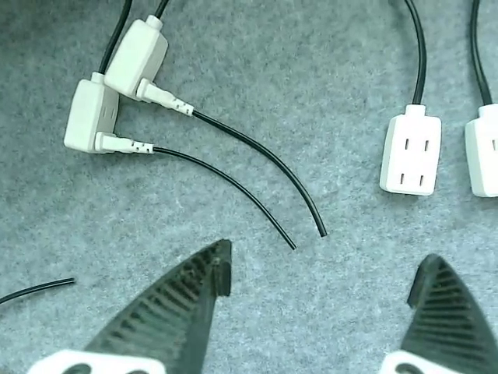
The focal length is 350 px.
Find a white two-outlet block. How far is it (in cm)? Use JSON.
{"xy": [412, 147], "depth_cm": 22.0}
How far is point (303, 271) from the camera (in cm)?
25.9
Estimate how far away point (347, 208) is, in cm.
25.0
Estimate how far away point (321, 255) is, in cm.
25.6
